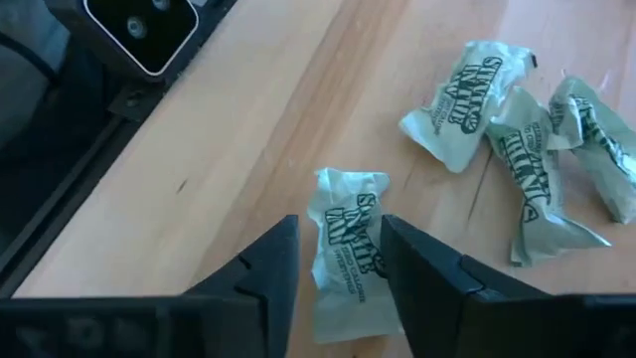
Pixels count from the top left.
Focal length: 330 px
Need to move the gripper away from the paper at pixel <444, 125> — which way sideways should it go?
Left

Seen from the wrist camera, is moving the packet at pixel <551, 235> toward the paper at pixel <444, 125> a move to the right or to the left?
Left

Suppose the gripper extends 0.01 m forward. Do the fingertips end up short of the point level with the paper at pixel <444, 125>? Write 1 for yes and 0 for no.
1

Say whether the packet at pixel <551, 235> appears up or down from the paper at pixel <444, 125> in the image.
Down

